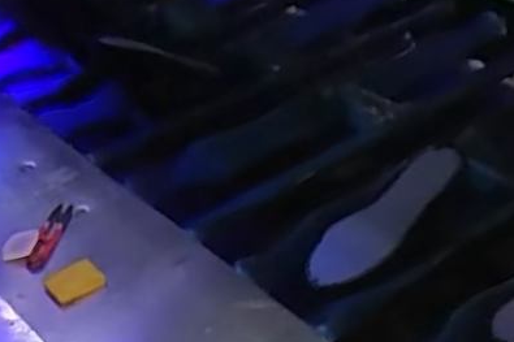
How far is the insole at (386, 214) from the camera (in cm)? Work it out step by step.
Endpoints: (309, 281), (461, 158)
Physical span ≈ 20.4 cm
Apparent span = sqrt((461 - 309)^2 + (281 - 158)^2) = 196 px
Focal length ≈ 780 px
Distance from the camera = focal length * physical span / apparent span = 780 * 20.4 / 196 = 81.2 cm
